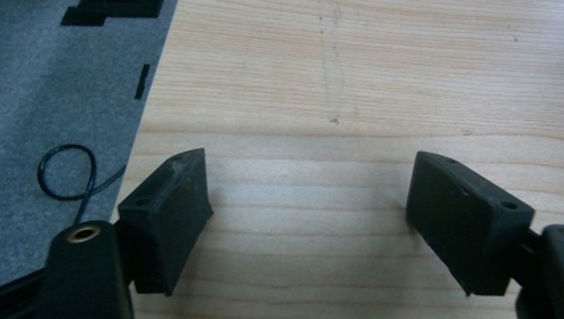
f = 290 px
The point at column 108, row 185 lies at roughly 80.6 cm from the camera.
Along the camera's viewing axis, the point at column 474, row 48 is 14.4 cm out.
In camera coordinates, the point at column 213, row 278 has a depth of 9.6 cm.
